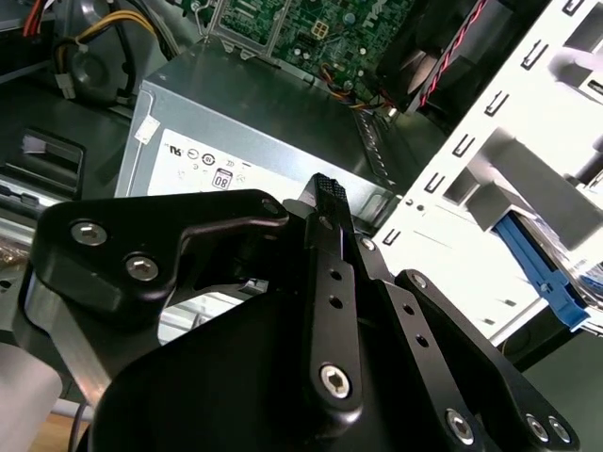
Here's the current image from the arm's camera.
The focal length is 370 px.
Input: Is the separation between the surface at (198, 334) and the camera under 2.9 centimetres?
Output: No.
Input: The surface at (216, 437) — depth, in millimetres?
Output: 55 millimetres.
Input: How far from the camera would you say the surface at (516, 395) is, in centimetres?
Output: 8.3 centimetres.
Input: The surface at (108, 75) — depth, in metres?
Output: 0.313 metres.
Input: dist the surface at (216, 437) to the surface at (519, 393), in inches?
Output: 2.7 inches.
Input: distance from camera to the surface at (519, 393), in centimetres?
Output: 8.4 centimetres.
